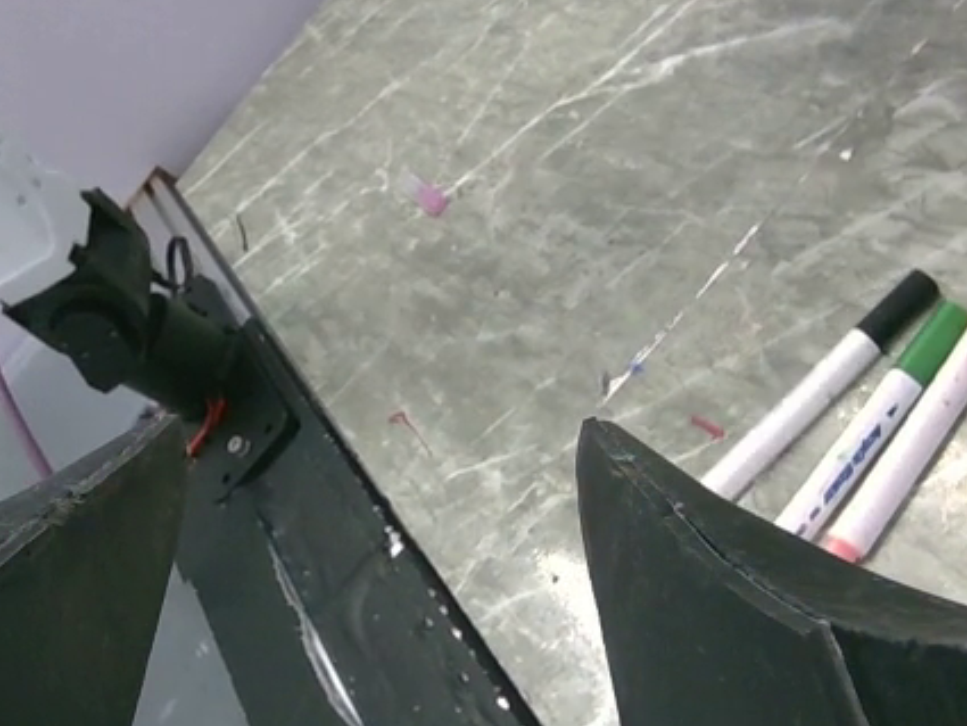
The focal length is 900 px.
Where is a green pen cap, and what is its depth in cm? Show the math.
Location: (934, 340)
Edge pixels: (911, 375), (957, 305)
Apparent size = √((957 − 911)² + (375 − 305)²) = 84 px
Actual size ≈ 3.0 cm
Depth = focal length × actual size ÷ apparent size = 900 × 3.0 ÷ 84 = 32.1 cm
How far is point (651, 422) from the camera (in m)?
0.37
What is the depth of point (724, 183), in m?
0.41
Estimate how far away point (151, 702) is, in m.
0.49
